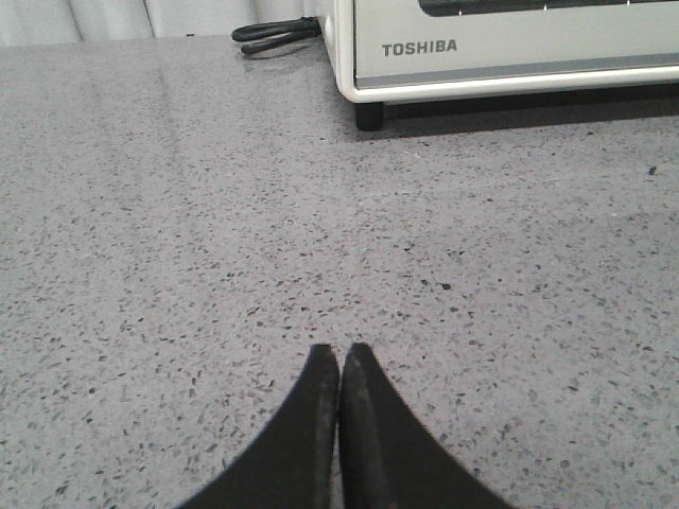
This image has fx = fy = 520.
Seen from the camera, the spot at pixel x=639, y=317 lies at a depth of 7 inches.
The camera sees the spot at pixel x=288, y=16 at a depth of 22 inches.
The vector from the spot at pixel x=505, y=336 to the spot at pixel x=259, y=247 has a length of 4 inches.
